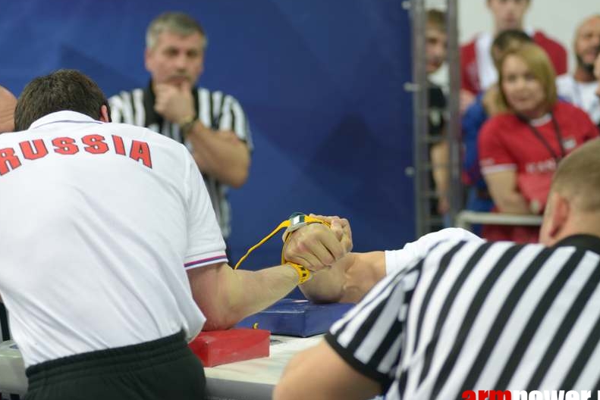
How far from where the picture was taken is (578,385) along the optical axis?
309 cm

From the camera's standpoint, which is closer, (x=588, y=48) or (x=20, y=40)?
(x=20, y=40)

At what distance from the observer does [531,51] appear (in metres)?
10.6

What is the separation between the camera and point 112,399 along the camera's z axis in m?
4.31

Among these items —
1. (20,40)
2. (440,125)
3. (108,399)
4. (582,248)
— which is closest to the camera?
(582,248)

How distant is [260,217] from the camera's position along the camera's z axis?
10.9 m

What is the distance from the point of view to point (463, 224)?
1228 cm

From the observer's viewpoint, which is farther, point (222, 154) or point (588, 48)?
point (588, 48)

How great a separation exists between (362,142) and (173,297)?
7.42 metres

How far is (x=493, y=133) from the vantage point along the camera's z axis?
1075 cm

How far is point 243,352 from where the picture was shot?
16.1 ft

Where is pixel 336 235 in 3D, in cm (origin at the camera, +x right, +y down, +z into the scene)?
(10, 10, 554)

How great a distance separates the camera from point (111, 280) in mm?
4380

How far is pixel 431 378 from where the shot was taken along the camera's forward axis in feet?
10.3

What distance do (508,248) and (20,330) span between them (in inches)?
64.2

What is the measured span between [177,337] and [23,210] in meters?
0.45

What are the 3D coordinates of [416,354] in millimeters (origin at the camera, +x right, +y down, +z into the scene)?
(180, 239, 3194)

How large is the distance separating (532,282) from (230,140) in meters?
6.86

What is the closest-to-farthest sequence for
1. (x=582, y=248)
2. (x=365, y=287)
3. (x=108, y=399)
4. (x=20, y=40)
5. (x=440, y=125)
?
1. (x=582, y=248)
2. (x=108, y=399)
3. (x=365, y=287)
4. (x=20, y=40)
5. (x=440, y=125)

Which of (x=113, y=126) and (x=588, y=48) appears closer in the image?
(x=113, y=126)

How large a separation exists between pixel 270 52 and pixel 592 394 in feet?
26.9

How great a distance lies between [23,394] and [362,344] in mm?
1869

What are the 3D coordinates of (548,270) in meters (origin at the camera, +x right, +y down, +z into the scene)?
(0.38, 0.11, 3.12)
